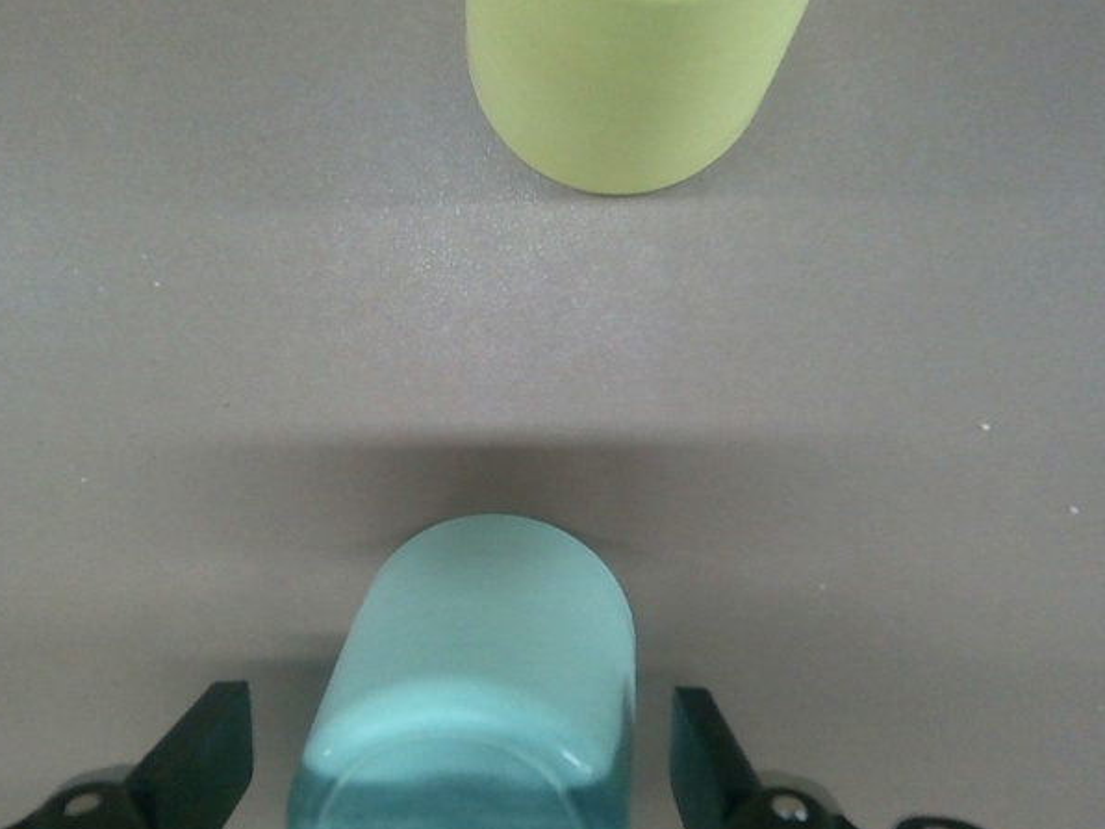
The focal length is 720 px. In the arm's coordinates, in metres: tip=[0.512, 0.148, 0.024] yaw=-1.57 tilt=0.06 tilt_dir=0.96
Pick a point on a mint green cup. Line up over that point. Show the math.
Mint green cup: at (477, 720)
Spot straight below the gripper: (469, 705)
Offset right in the picture ≈ 0.007 m
Offset up in the picture ≈ 0.021 m (as if seen from straight overhead; perspective puts the point's pixel below the landing spot)
Picture right, in the arm's axes = (cos(yaw), sin(yaw)) = (cos(-1.57), sin(-1.57)) = (0.001, -1.000)
Picture up, in the arm's axes = (-sin(yaw), cos(yaw)) = (1.000, 0.001)
Move = offset right × picture right + offset up × picture up = 0.007 × (0.001, -1.000) + 0.021 × (1.000, 0.001) = (0.021, -0.007) m
Target = tip + move = (0.512, 0.148) + (0.021, -0.007) = (0.533, 0.141) m
Length of the move = √(0.021² + (-0.007)²) = 0.022 m
Already lined up (within 0.02 m)? 0.022 ≥ 0.02, so no
